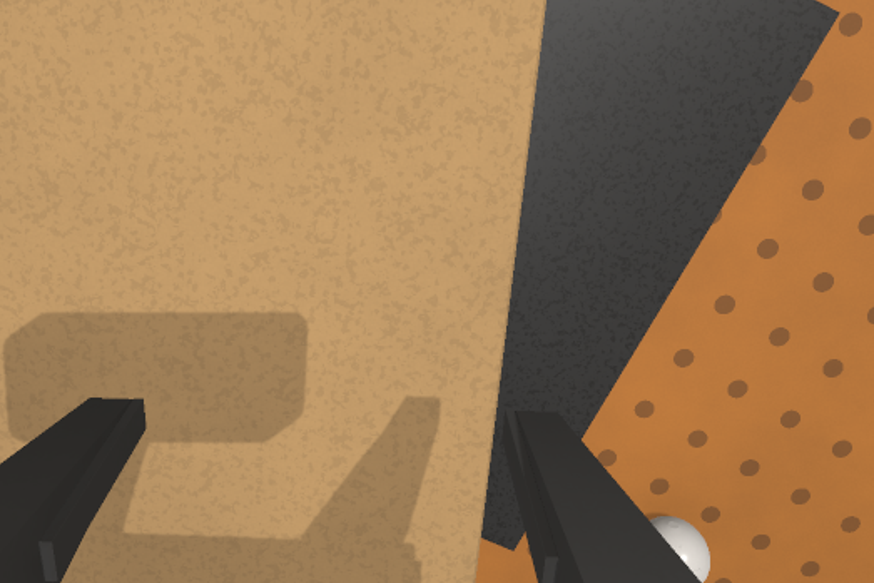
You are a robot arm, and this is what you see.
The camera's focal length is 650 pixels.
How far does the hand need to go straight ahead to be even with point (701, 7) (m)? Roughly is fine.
about 0.12 metres

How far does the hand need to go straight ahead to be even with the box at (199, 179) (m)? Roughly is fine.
about 0.05 metres

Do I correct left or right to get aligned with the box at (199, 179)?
left

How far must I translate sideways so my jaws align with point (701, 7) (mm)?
112 millimetres right

